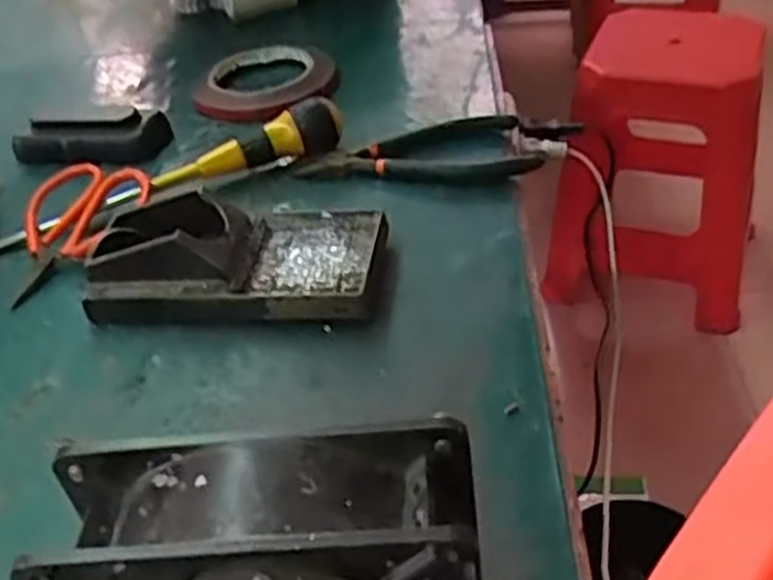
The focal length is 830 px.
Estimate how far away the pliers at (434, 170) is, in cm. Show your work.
Edges: (299, 176), (515, 154)
Physical size across the view ≈ 13.8 cm
Apparent size = √((515 - 299)² + (176 - 154)²) = 217 px
Depth = focal length × physical size / apparent size = 830 × 13.8 / 217 = 52.8 cm
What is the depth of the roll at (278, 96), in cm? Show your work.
Edges: (193, 98), (338, 68)
Physical size across the view ≈ 11.4 cm
Apparent size = √((338 - 193)² + (98 - 68)²) = 148 px
Depth = focal length × physical size / apparent size = 830 × 11.4 / 148 = 63.9 cm
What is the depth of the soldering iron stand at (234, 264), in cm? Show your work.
Edges: (88, 259), (384, 253)
Physical size across the view ≈ 16.4 cm
Apparent size = √((384 - 88)² + (259 - 253)²) = 296 px
Depth = focal length × physical size / apparent size = 830 × 16.4 / 296 = 46.0 cm
